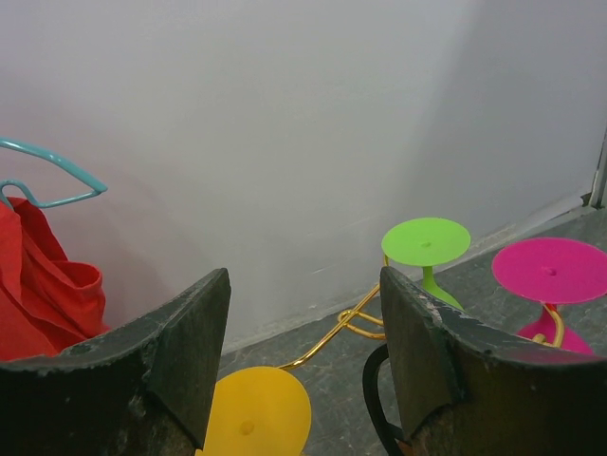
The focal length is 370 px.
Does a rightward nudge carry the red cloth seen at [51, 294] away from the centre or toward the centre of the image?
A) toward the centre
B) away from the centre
A

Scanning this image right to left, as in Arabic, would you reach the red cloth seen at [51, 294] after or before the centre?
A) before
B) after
B

